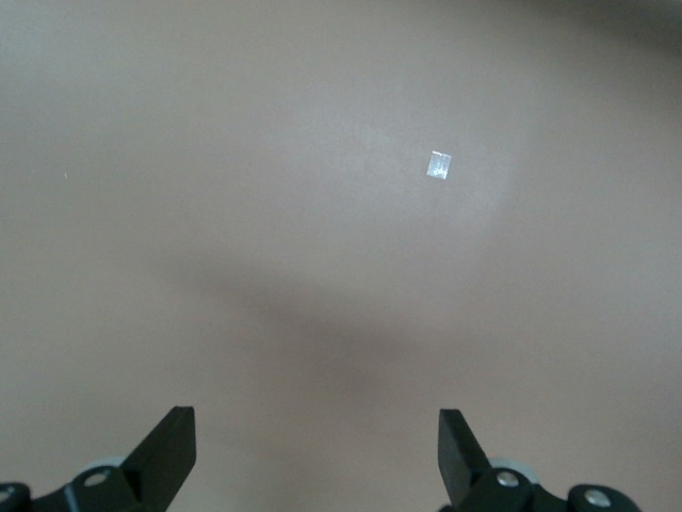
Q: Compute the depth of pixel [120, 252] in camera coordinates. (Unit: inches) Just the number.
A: 21.2
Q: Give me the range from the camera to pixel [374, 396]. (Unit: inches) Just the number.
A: 21.9
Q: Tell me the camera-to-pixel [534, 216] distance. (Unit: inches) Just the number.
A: 20.4
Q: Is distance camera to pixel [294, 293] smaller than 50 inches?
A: Yes
